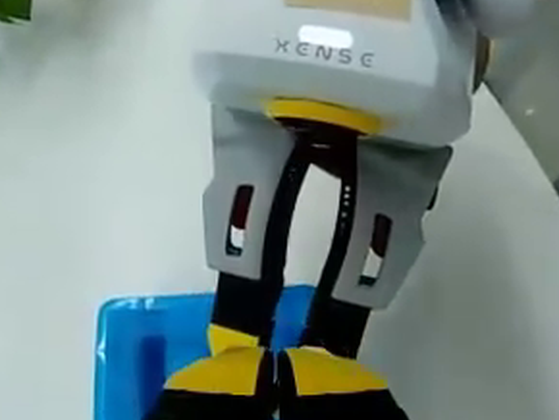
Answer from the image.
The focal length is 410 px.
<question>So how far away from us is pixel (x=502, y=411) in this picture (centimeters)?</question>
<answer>about 20.8 centimeters</answer>
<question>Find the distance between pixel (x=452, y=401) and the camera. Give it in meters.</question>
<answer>about 0.216 meters</answer>
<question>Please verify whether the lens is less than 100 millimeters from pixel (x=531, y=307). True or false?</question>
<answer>false</answer>
